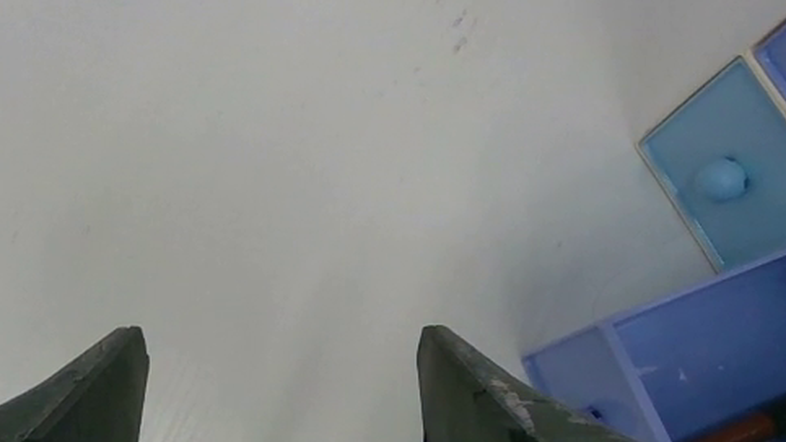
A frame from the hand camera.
If I'm looking through this camera, how far away is the blue knob, in centimetres? A rough figure will do. Answer: 30 centimetres
Side offset from my fingertips to the blue knob, in centimetres? A rough figure will do. Answer: 19 centimetres right
